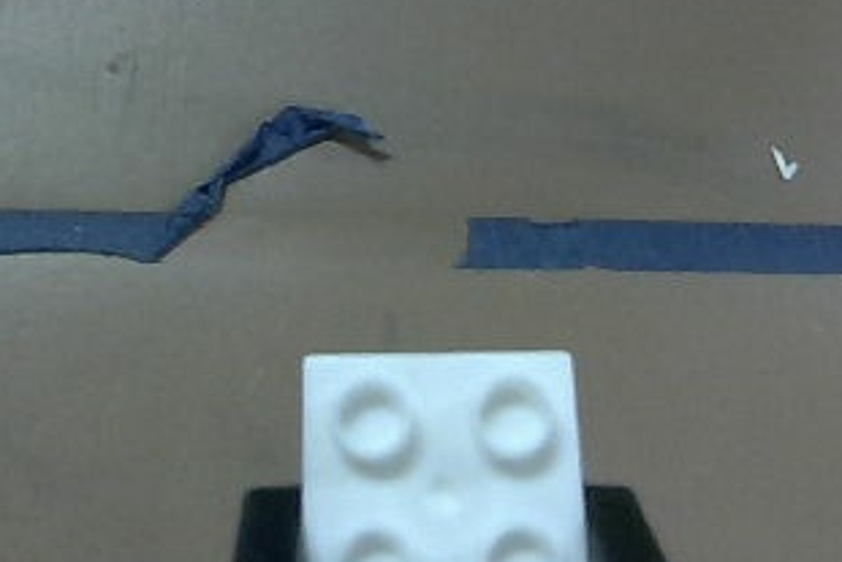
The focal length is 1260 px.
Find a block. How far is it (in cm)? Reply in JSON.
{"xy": [444, 514], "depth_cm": 14.3}
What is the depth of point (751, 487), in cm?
23.4
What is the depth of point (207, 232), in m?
0.240
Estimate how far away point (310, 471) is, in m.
0.145
